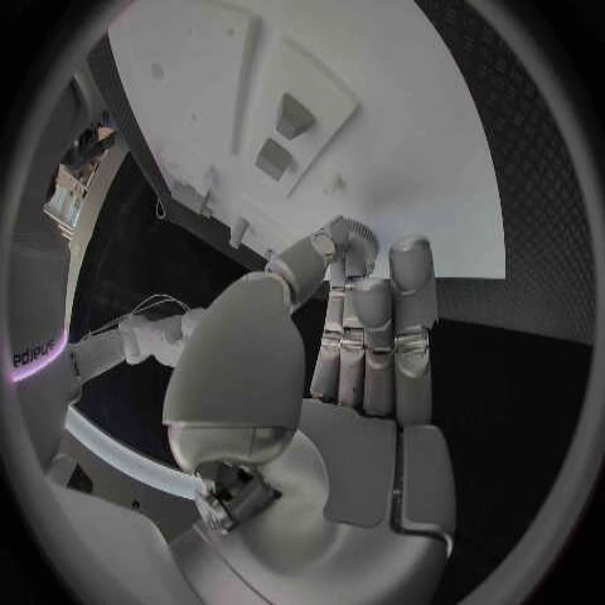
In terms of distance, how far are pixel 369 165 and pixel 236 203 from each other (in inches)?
7.83

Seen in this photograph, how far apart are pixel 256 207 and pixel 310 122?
0.151 m

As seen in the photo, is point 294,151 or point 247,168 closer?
point 294,151

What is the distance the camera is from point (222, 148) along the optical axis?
13.1 cm

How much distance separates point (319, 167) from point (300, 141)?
0.086 feet

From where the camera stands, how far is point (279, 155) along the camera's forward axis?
0.106 metres

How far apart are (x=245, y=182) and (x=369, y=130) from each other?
0.146 m

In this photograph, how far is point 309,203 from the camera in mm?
166

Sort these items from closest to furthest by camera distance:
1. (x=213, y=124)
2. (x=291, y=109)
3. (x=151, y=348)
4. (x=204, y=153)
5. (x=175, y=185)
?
(x=291, y=109)
(x=213, y=124)
(x=204, y=153)
(x=175, y=185)
(x=151, y=348)

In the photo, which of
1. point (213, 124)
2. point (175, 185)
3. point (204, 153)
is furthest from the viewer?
point (175, 185)

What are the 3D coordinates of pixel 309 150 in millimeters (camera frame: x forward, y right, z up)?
(103, 3, 84)

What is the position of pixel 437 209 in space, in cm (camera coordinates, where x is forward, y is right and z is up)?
(9.7, 9.6, 5.4)

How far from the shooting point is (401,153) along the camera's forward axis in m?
0.081

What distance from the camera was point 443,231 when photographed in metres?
0.109

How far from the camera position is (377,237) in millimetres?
163

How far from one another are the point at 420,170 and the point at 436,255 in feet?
0.270

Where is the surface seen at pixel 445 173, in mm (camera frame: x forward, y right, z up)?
(73, 85, 63)

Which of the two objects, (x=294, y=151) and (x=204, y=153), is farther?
(x=204, y=153)

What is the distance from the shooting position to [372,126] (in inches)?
2.98

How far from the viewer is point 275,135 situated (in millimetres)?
99

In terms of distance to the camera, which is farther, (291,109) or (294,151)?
(294,151)

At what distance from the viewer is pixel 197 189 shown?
0.210 metres

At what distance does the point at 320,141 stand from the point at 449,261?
145 millimetres
